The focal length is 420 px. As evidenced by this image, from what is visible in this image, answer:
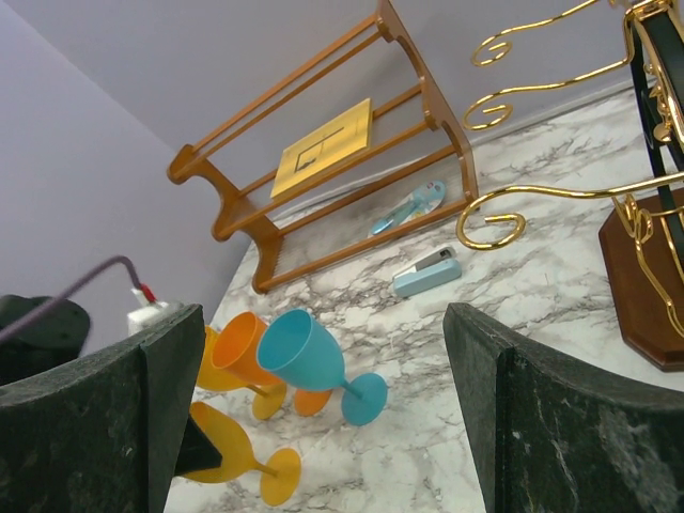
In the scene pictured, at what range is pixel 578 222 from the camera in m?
0.537

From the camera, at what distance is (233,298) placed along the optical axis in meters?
0.986

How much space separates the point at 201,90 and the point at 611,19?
2.443 feet

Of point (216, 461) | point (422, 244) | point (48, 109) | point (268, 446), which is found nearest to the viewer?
point (216, 461)

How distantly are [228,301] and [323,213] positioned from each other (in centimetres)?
31.0

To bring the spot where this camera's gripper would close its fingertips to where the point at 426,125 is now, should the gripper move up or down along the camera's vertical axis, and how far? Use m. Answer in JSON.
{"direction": "up", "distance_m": 0.212}

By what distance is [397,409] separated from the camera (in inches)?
20.88

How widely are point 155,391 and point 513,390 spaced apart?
3.42 inches

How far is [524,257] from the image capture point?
0.558 m

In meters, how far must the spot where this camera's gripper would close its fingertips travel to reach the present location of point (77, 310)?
0.290

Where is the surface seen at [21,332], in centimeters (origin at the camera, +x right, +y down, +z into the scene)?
(-23.5, 5.4, 30.3)

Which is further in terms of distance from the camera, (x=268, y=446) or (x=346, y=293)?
(x=346, y=293)

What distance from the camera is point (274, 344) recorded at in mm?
514

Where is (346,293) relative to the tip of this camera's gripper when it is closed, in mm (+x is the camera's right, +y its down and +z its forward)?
(12, 43, 591)

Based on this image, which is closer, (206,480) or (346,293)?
(206,480)

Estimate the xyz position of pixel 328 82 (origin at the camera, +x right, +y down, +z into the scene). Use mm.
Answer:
(-29, -333, 795)

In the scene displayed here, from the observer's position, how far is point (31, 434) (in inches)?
2.52

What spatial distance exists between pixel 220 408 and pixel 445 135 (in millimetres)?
653

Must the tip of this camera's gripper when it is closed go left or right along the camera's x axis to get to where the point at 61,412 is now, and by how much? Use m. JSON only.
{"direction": "left", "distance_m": 0.041}

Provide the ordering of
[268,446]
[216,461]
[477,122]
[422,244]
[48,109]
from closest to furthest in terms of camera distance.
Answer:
[216,461]
[268,446]
[422,244]
[477,122]
[48,109]

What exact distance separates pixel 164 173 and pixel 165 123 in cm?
11.8

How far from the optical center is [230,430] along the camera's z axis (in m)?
0.498

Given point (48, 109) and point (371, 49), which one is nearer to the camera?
point (371, 49)

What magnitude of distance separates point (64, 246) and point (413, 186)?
2.263ft

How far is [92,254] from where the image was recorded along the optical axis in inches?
33.54

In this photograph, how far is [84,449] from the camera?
0.252ft

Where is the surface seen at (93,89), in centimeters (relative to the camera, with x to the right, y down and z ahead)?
(-55.6, -37.5, 92.3)
